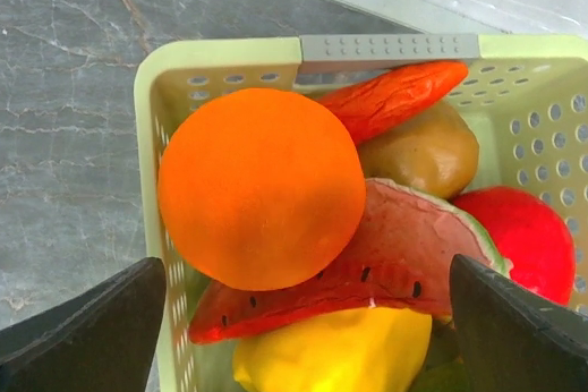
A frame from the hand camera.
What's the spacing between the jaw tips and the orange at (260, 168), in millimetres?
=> 41
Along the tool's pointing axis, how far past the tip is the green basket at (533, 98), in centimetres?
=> 12.7
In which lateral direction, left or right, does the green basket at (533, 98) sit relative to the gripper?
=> right
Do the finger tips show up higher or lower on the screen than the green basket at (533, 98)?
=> lower
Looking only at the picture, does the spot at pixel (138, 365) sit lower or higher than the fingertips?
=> lower
